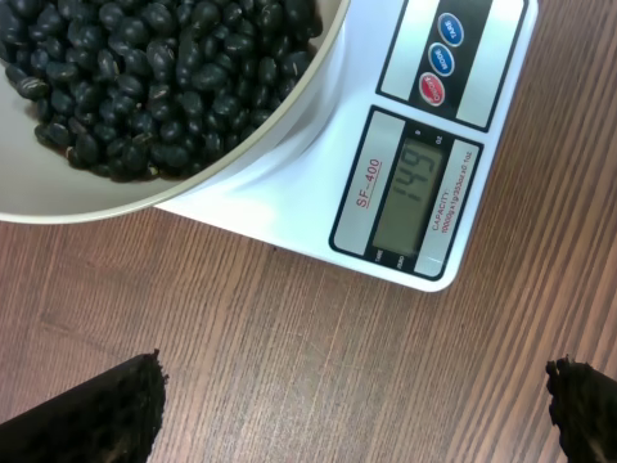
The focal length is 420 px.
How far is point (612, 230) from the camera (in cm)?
20.8
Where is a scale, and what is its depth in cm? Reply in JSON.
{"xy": [359, 197], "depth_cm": 18.8}
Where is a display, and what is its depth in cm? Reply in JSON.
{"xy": [408, 207], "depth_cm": 19.1}
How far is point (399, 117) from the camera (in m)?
0.188
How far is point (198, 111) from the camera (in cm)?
15.4
